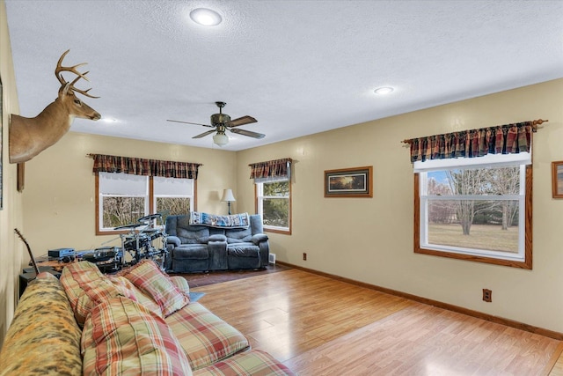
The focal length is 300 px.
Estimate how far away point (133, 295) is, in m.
2.008
